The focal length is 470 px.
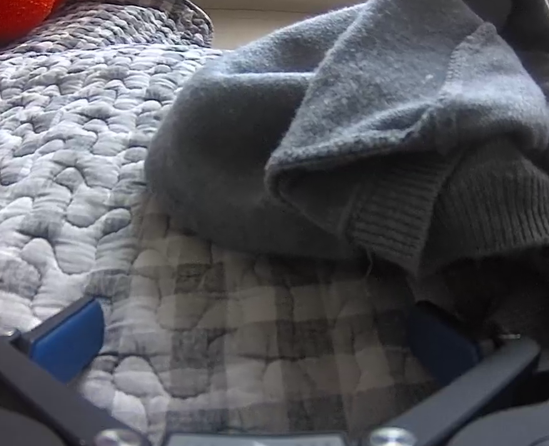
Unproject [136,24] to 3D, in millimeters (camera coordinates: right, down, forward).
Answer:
(-170, -244, 523)

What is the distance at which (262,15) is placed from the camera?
1926 millimetres

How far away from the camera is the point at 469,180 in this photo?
127 mm

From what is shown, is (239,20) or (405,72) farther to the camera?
(239,20)

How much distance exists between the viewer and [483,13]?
0.19 metres

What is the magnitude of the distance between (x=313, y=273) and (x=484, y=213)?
68mm

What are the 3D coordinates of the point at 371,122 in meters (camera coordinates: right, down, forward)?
(0.030, -0.030, 0.138)

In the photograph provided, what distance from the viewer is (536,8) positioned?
7.64 inches

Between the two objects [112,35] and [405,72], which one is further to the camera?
[112,35]

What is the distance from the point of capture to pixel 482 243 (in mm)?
127

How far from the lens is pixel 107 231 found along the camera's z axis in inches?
7.07

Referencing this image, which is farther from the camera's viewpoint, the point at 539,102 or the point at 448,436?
the point at 539,102

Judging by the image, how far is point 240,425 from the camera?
122 mm

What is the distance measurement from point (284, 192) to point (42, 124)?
0.17m

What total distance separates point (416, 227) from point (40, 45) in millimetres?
420

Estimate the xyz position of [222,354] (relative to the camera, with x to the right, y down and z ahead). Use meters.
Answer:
(-0.016, 0.041, 0.142)

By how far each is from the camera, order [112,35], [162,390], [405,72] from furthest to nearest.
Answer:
[112,35], [405,72], [162,390]

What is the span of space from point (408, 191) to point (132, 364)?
0.10 metres

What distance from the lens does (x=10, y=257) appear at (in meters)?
0.16

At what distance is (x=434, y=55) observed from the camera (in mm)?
164

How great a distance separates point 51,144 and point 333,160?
0.16m

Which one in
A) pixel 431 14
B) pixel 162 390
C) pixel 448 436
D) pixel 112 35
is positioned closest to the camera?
pixel 448 436

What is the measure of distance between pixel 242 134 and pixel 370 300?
77 millimetres
